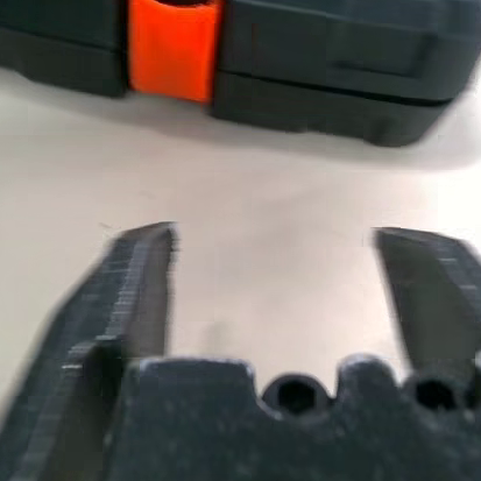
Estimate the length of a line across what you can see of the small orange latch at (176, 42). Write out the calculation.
Actual size ≈ 3.1 cm
Edges: (128, 37), (216, 47)
Size in pixels = sqrt((216 - 128)^2 + (47 - 37)^2) = 89 px
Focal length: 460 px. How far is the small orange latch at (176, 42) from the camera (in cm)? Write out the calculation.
Distance = focal length * actual size / size in pixels = 460 * 3.1 / 89 = 16.0 cm
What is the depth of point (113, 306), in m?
0.068
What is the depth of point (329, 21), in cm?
15.2
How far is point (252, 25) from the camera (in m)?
0.152
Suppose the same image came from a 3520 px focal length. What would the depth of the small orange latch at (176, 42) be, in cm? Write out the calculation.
Distance = focal length * actual size / size in pixels = 3520 * 3.1 / 89 = 122.6 cm
